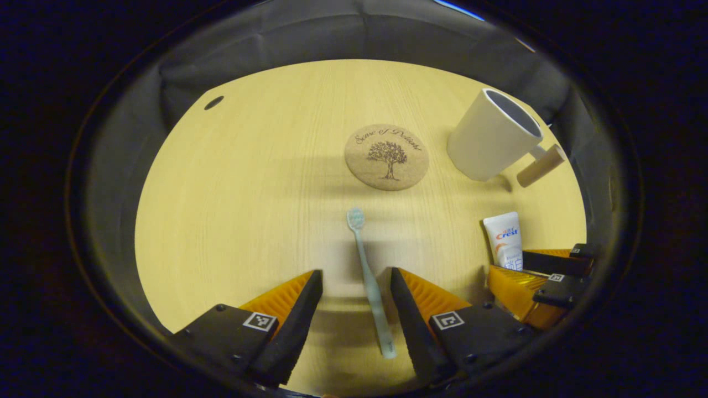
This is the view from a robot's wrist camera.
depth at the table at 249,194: 16.4 cm
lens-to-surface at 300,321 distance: 7.6 cm
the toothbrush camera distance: 13.6 cm
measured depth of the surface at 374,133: 18.8 cm
